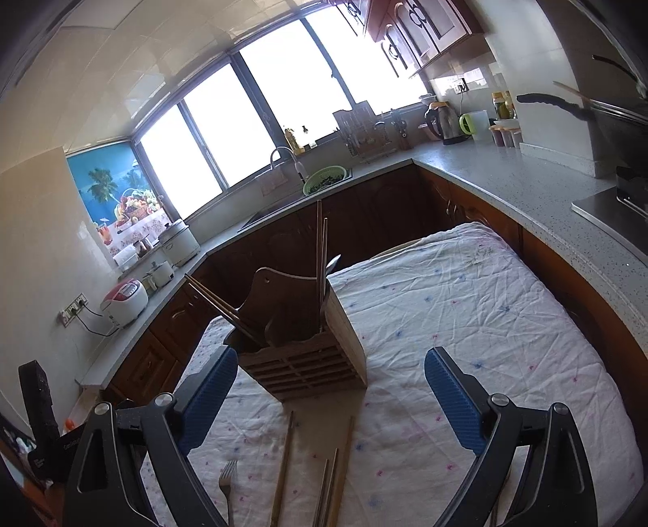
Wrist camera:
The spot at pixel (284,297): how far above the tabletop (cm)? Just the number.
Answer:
13.7
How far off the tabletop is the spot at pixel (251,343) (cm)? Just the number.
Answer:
10.3
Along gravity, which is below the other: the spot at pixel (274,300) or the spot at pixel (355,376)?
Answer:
spot at pixel (355,376)
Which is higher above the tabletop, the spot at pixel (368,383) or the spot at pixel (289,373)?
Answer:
spot at pixel (289,373)
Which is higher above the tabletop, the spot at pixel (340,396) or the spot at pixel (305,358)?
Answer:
spot at pixel (305,358)
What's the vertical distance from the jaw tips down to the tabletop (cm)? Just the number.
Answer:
19.0
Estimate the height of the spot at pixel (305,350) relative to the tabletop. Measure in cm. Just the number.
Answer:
9.7
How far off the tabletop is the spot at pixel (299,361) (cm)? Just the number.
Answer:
8.3
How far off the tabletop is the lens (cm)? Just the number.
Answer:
27.9
